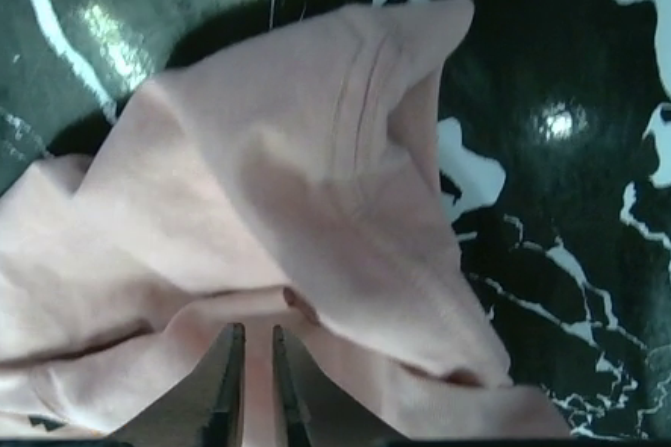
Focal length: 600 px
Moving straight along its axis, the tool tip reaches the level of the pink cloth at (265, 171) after 2 cm.
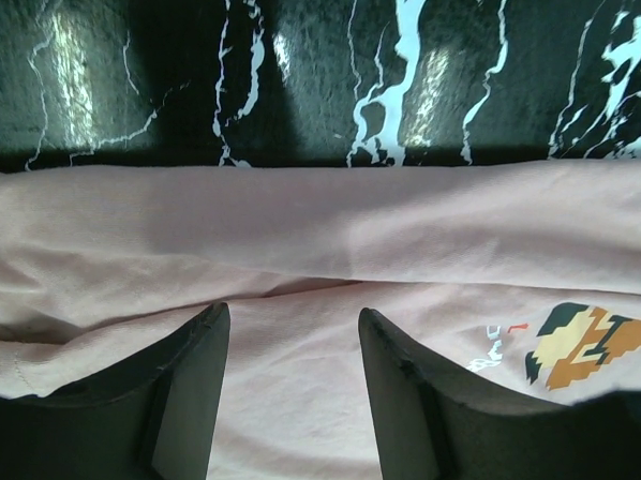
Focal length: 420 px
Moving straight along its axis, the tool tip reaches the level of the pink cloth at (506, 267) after 3 cm.
